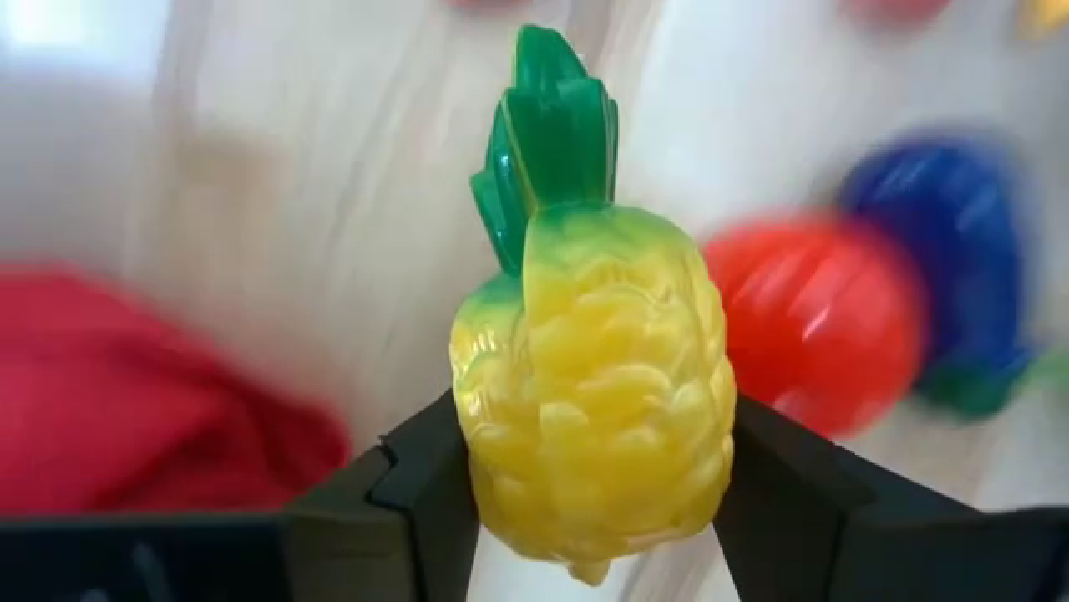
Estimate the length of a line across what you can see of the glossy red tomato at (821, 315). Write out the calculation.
True size: about 5.5 cm
Edge pixels: (800, 222), (848, 434)
Size in the image = sqrt((848 - 800)^2 + (434 - 222)^2) = 217 px
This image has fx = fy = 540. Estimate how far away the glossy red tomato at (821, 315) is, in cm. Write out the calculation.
Depth = focal length * true size / size in the image = 540 * 5.5 / 217 = 13.7 cm
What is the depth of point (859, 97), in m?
0.168
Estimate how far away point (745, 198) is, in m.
0.173
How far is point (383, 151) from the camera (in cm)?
17.4
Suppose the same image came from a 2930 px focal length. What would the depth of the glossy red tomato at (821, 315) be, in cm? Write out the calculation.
Depth = focal length * true size / size in the image = 2930 * 5.5 / 217 = 74.3 cm
